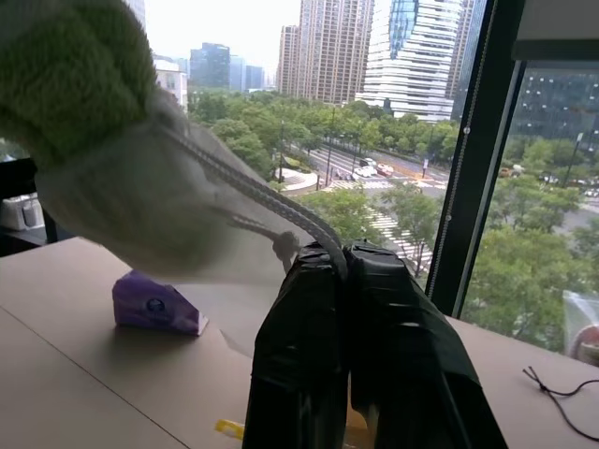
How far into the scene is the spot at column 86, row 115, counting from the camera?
99 millimeters
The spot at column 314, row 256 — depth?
87 millimeters
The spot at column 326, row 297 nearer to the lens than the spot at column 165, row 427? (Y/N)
Y
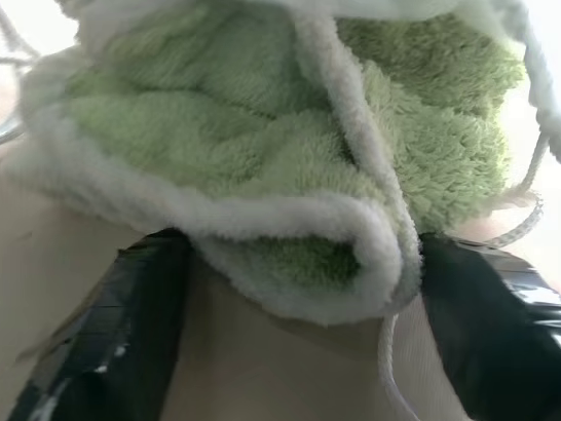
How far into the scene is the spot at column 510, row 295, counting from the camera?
70 millimeters
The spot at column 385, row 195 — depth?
76 millimeters
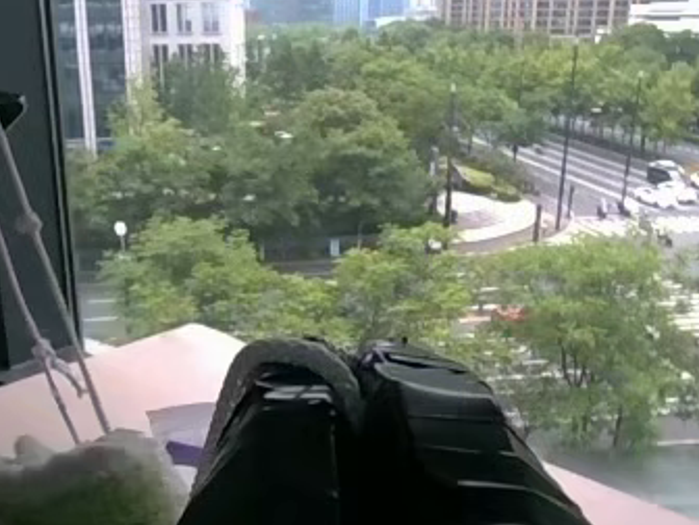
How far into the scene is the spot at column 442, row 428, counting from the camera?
71 millimeters
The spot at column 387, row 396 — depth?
77 millimeters
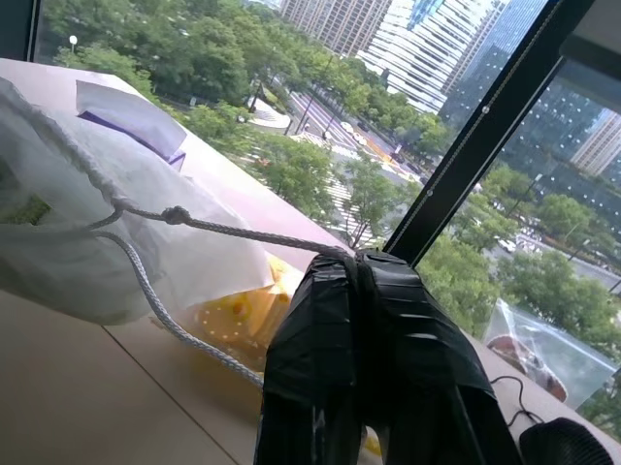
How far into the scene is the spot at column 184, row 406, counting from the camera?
278 millimeters
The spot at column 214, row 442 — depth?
265 millimeters
